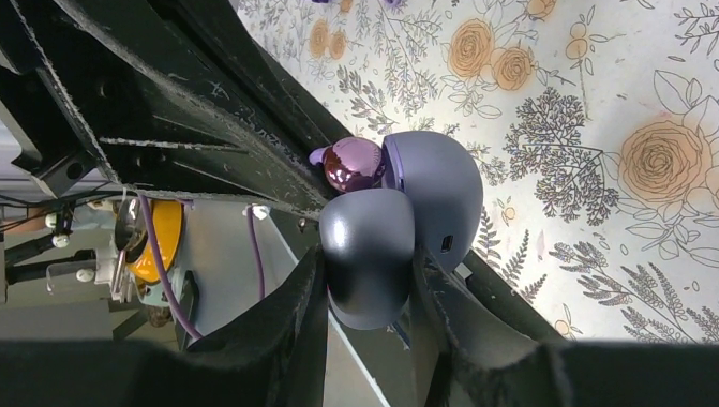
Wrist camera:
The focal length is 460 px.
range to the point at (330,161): 5.4 in
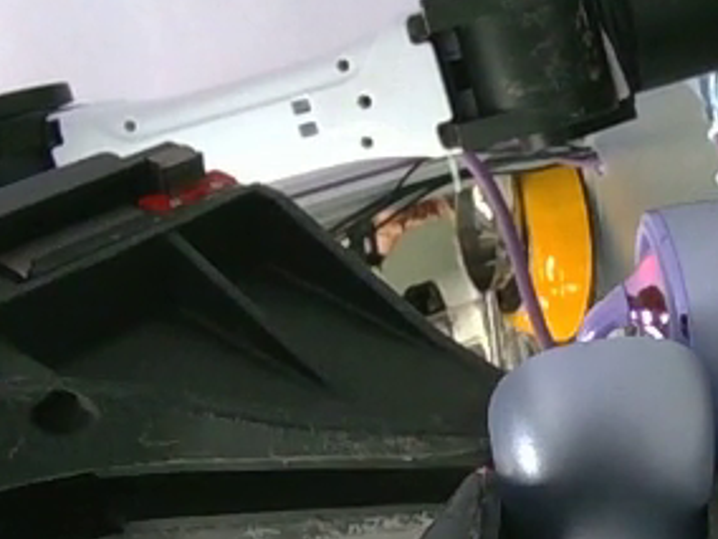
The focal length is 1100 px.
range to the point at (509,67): 18.5 in
